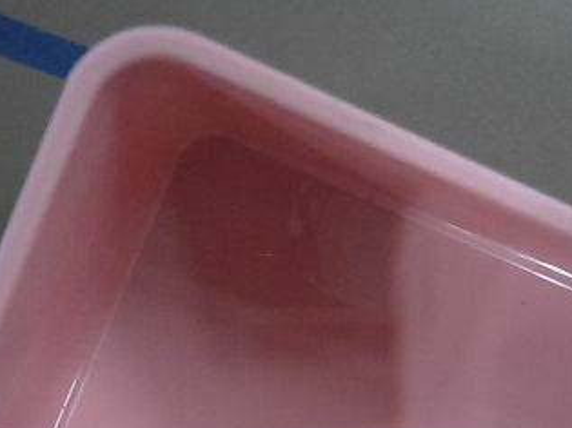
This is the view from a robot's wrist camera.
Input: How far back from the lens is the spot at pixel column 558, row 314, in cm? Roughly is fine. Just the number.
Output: 23
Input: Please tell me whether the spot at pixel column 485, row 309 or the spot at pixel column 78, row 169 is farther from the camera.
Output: spot at pixel column 485, row 309
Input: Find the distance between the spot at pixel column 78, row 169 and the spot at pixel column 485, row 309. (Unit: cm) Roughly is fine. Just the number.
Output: 13
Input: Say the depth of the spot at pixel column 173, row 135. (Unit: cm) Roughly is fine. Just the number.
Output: 21
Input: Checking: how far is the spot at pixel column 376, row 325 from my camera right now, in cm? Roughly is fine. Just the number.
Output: 23
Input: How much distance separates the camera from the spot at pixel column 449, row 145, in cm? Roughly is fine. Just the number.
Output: 23
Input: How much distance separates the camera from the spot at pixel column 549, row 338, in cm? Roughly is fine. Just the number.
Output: 23
